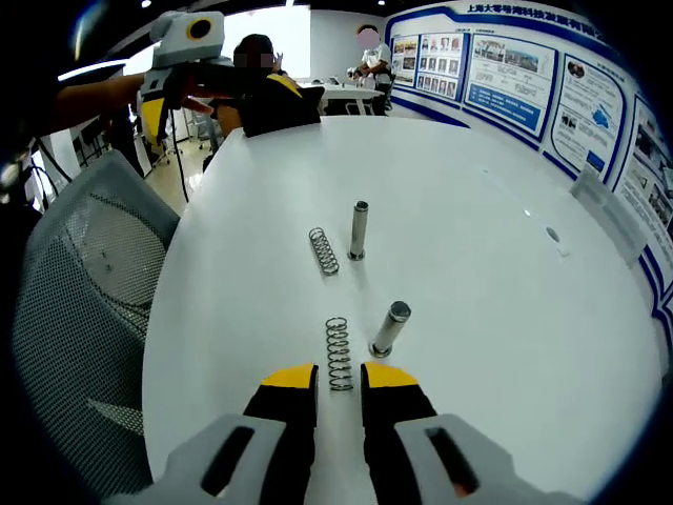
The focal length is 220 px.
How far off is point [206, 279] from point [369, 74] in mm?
Approximately 2849 mm.

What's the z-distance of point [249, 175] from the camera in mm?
Approximately 334 mm.

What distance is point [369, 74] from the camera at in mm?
Approximately 1919 mm.

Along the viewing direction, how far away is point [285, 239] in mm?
Approximately 227 mm.

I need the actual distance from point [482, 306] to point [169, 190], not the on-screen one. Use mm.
Approximately 2821 mm.

